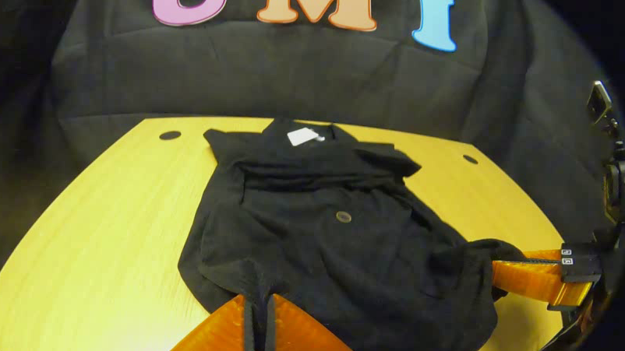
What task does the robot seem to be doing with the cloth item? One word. Folding
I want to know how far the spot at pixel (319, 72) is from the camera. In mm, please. 663 mm
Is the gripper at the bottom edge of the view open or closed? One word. Closed
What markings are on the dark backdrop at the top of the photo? There are large colorful letters on it, in pink, orange and blue.
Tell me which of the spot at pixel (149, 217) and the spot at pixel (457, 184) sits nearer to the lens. the spot at pixel (149, 217)
